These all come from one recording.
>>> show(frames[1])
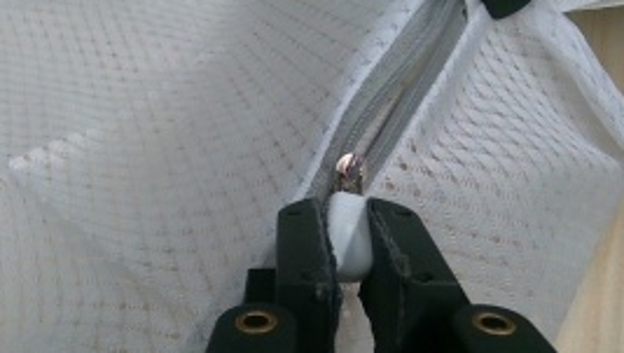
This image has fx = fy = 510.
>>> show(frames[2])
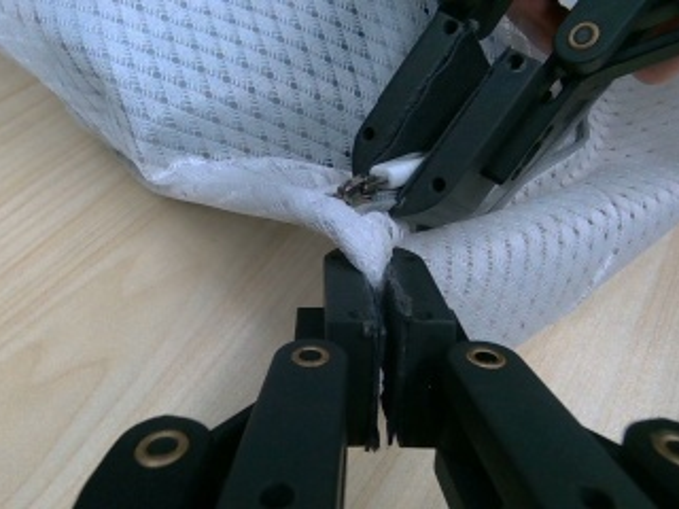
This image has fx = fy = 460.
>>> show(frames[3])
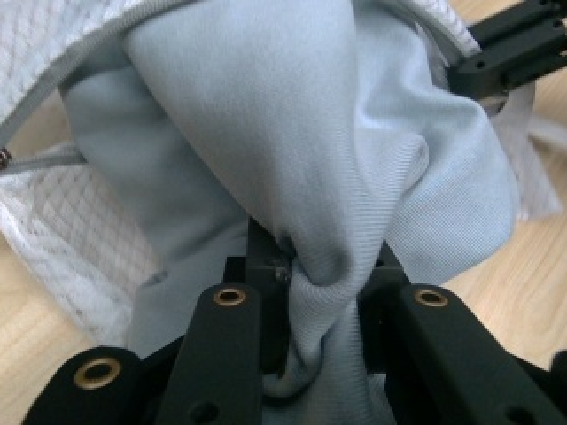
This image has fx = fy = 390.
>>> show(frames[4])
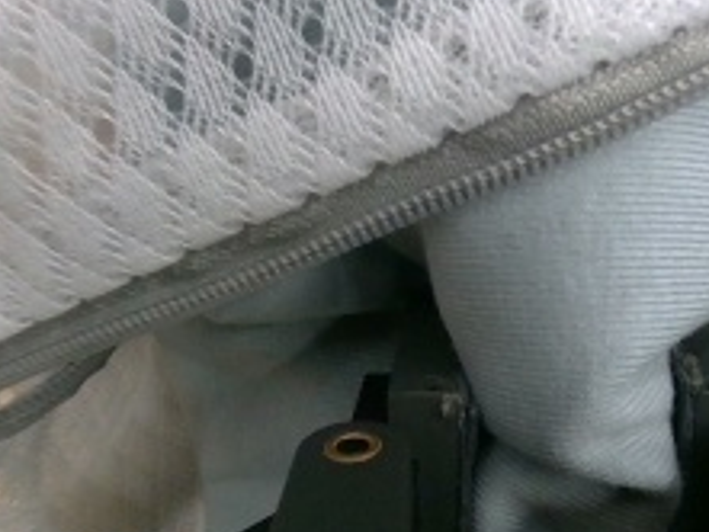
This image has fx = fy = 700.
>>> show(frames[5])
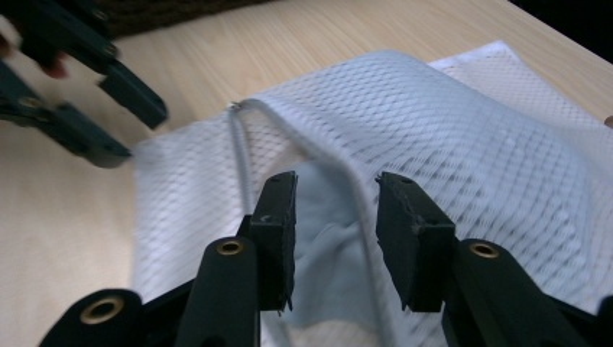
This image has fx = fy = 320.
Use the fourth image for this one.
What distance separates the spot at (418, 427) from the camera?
roughly 7.5 centimetres

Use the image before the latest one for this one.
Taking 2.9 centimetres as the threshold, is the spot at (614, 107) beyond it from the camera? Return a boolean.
true

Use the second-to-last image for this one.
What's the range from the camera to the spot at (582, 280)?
roughly 6.8 centimetres

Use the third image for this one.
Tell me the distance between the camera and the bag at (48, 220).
roughly 14.3 centimetres

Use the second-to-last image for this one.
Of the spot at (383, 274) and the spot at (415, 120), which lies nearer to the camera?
the spot at (415, 120)

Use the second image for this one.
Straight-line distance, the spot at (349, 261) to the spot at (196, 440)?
roughly 4.5 centimetres

